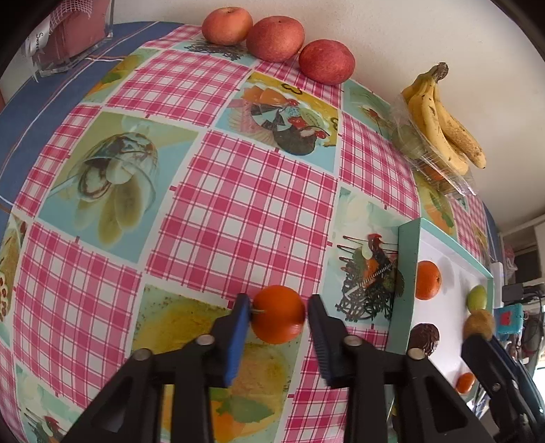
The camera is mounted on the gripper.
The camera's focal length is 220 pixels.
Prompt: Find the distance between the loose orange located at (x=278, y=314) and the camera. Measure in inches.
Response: about 4.3 in

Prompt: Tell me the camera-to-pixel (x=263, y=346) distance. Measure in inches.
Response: about 5.0 in

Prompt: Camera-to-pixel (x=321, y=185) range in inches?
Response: about 7.2 in

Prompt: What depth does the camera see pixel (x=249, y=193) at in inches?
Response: about 6.3 in

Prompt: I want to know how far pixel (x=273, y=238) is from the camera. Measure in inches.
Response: about 6.1 in

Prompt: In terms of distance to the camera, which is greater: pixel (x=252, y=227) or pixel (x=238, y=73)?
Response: pixel (x=238, y=73)

